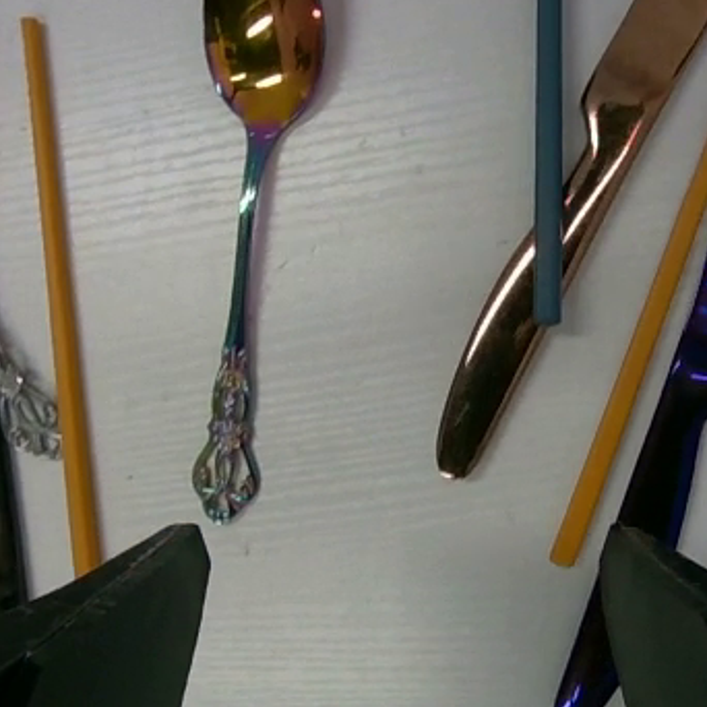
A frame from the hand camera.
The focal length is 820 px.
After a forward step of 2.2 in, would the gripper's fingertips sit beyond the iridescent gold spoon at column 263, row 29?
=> no
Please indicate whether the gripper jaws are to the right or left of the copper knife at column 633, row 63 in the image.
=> left
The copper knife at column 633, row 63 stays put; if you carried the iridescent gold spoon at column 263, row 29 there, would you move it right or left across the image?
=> right
